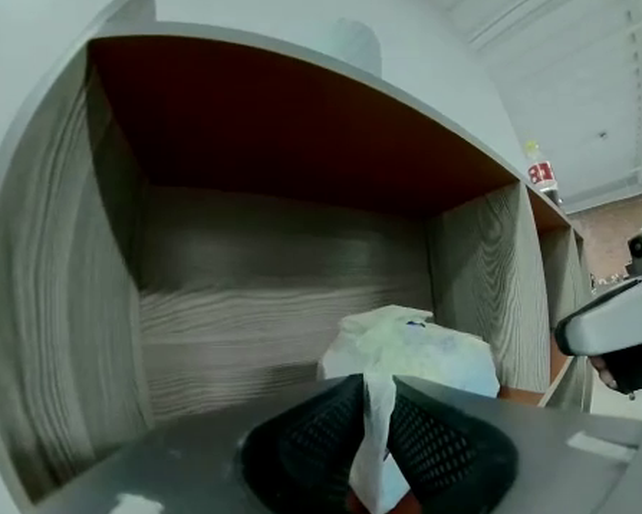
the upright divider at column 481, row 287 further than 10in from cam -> no
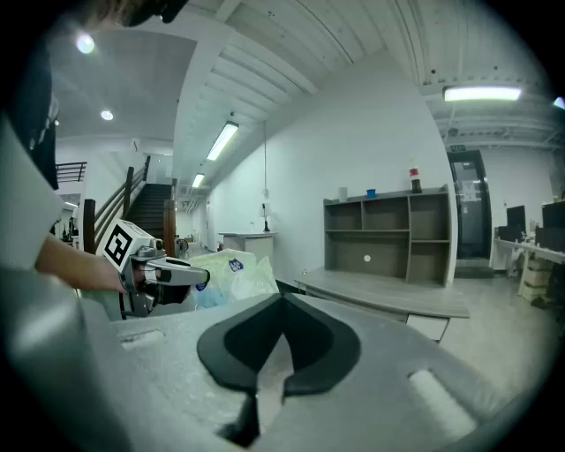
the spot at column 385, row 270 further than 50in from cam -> no
